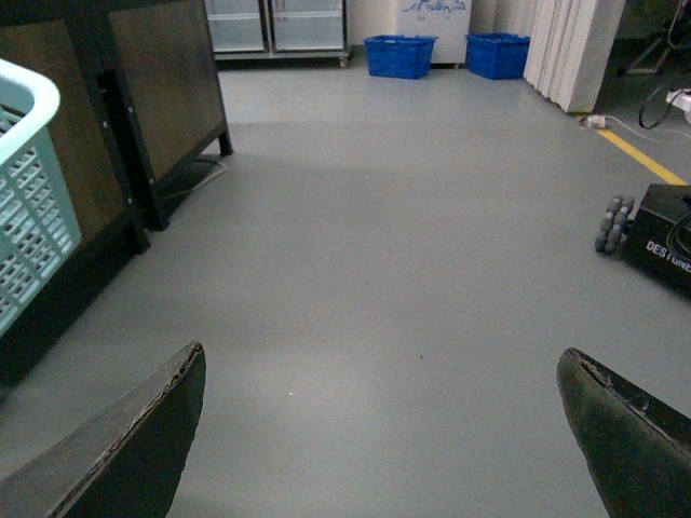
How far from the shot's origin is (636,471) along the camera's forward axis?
76mm

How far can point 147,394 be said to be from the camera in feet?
0.254

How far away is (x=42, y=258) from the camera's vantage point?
1.421ft

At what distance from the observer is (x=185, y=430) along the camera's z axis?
0.285 ft

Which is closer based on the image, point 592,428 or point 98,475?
point 98,475

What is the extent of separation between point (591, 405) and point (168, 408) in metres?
0.083

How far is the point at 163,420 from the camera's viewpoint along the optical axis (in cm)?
7.8

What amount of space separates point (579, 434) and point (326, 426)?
65.5cm

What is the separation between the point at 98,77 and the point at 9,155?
85.6 centimetres

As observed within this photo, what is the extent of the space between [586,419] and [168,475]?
0.277 ft

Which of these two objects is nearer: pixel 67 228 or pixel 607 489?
pixel 607 489

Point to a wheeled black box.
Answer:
[659,231]

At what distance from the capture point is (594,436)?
8.6 cm

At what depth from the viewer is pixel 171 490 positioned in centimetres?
8.3

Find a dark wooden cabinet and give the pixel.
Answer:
(152,76)

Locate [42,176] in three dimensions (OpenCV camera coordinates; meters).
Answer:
(-0.281, -0.081, 0.395)

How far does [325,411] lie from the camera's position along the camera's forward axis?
28.42 inches

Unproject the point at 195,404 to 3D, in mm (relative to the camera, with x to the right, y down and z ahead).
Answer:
(-32, 30, 92)

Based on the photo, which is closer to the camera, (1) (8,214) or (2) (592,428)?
(2) (592,428)
